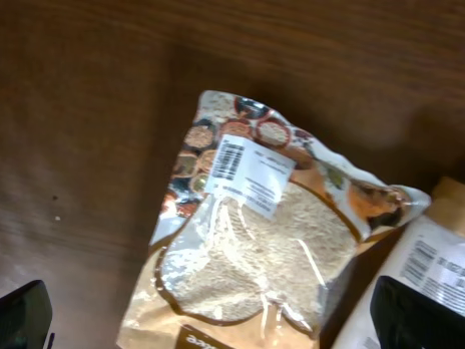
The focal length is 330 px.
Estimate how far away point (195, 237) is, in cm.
21.8
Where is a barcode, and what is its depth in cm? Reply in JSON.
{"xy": [230, 151], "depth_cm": 20.0}
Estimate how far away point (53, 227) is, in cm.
25.1
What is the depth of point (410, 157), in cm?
20.7
